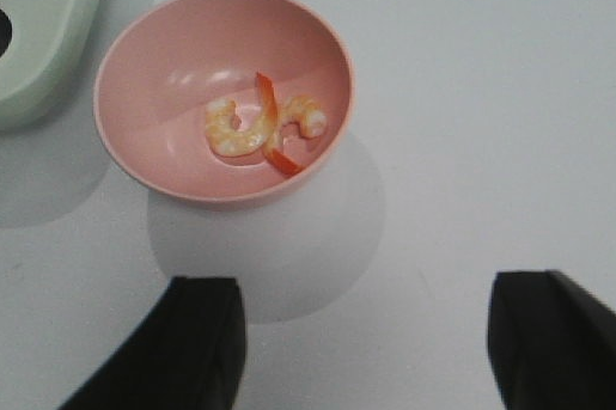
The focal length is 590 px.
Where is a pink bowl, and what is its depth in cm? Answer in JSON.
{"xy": [195, 50], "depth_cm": 34.9}
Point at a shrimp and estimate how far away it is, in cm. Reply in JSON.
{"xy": [230, 142], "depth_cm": 34.3}
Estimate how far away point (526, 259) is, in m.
0.34
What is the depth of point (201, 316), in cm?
10.4
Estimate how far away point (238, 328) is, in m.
0.11
